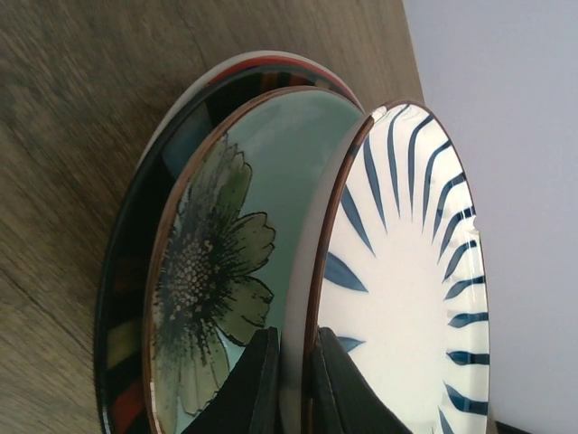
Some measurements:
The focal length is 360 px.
Q: Quick check: how far is the striped plate at 406,288 from the spot at pixel 393,134?
A: 2.7 in
Q: Which is nearest the camera out of the desk at 72,108 and the striped plate at 406,288?
A: the desk
Q: Does the camera see the mint plate at 289,182 at a greater distance than the spot at pixel 561,355?
A: no
Q: Please compute the straight-line distance between the red plate at 135,297 and the desk at 72,108.
A: 3.0 in
Q: How much distance separates the camera from the red plate at 135,297?
A: 4.2 in
Q: How far off is the spot at pixel 247,269 from whoever took this picture?
A: 6.0 in
Q: Which is farther out, the spot at pixel 222,97 or the spot at pixel 111,339?
A: the spot at pixel 222,97
Q: Of the spot at pixel 227,394 and the spot at pixel 393,134, which one is farther from the camera?
A: the spot at pixel 393,134
